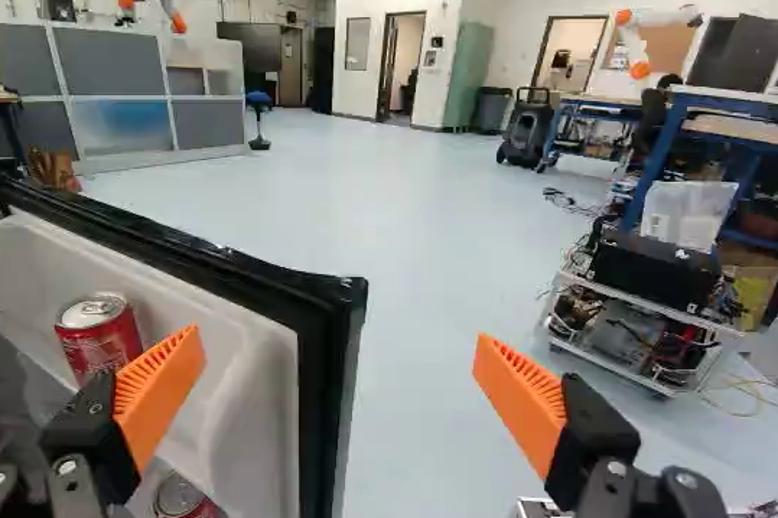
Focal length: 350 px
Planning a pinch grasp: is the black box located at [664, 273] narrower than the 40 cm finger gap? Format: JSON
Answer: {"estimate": true}
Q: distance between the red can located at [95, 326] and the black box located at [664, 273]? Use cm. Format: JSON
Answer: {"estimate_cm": 144.1}
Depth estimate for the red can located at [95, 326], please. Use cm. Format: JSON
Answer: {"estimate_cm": 26.0}
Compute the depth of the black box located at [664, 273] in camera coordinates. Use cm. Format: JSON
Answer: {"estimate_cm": 106.7}
